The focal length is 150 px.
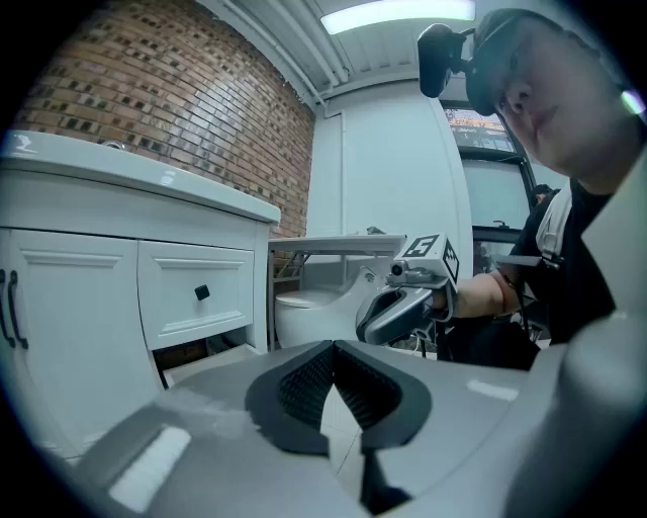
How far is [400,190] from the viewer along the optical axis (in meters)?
1.044

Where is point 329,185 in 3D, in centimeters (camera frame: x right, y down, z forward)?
(2.6, -67.0, 129.8)

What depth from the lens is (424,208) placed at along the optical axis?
969 mm

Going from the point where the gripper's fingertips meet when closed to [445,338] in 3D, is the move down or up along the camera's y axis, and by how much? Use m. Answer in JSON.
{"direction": "down", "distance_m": 0.068}

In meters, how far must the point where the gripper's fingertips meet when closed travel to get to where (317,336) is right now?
0.639

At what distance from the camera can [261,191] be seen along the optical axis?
934mm

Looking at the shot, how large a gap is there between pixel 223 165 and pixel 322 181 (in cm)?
86.4

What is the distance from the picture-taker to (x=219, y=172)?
2.207ft

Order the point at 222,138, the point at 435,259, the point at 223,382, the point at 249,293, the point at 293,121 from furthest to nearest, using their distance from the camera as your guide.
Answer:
the point at 293,121
the point at 222,138
the point at 249,293
the point at 435,259
the point at 223,382

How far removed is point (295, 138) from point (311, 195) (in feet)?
1.870

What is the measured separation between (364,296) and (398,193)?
2.804ft

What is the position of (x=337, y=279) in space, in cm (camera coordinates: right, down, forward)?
(8.6, 15.7, 118.3)

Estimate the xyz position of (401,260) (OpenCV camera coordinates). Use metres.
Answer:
(0.119, 0.001, 0.226)

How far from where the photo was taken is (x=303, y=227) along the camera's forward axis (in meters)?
1.338

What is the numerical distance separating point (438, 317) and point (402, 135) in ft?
5.036

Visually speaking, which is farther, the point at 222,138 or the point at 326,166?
the point at 326,166

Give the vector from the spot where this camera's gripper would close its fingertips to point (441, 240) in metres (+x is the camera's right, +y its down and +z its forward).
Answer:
(0.157, -0.081, 0.078)

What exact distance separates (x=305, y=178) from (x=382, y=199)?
0.735 metres

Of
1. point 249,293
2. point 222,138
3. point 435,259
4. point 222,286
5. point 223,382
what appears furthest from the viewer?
point 222,138

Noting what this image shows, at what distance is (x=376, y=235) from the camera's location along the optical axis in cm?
57.3

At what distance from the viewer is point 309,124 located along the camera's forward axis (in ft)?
4.344

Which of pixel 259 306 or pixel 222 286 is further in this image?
pixel 259 306

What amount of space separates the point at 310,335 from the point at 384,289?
1.864ft

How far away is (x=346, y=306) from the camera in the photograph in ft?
2.253

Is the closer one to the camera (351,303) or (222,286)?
(222,286)

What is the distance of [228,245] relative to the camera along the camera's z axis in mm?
357

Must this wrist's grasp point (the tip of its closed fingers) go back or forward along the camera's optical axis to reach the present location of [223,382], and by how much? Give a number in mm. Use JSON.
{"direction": "back", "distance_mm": 65}
